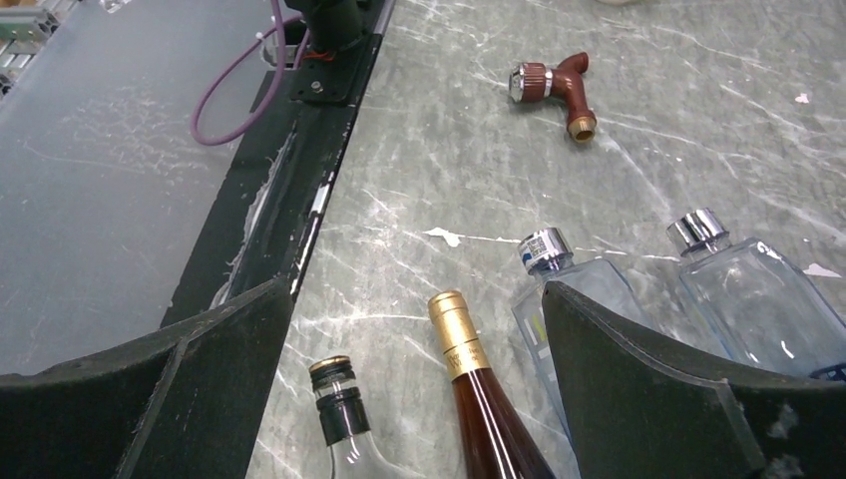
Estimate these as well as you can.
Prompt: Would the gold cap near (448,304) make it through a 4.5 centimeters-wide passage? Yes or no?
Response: yes

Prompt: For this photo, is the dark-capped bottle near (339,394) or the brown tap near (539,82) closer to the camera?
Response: the dark-capped bottle

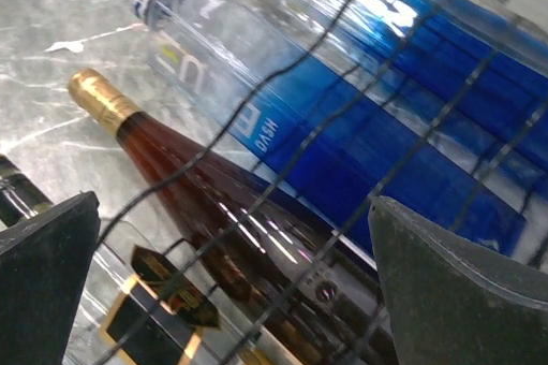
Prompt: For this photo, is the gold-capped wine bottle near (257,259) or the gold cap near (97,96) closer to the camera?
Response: the gold-capped wine bottle

